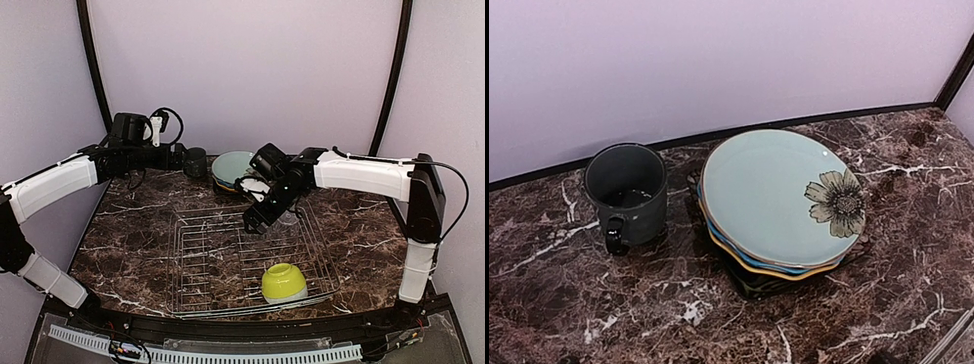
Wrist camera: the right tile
Relative to the camera, is the table seen at (x=512, y=276) farther off than pixel (x=490, y=183)?
Answer:
no
Distance between the table seen at (x=512, y=276) and pixel (x=520, y=249) please
Use millimetres.
Answer:
37
Quick one: depth of pixel (x=957, y=106) in millimetres?
Answer:
727
I'd like the distance from the camera to pixel (x=496, y=249). Use millimetres.
Answer:
347
Distance of pixel (x=833, y=57) from the lens in millimetres?
Answer:
522
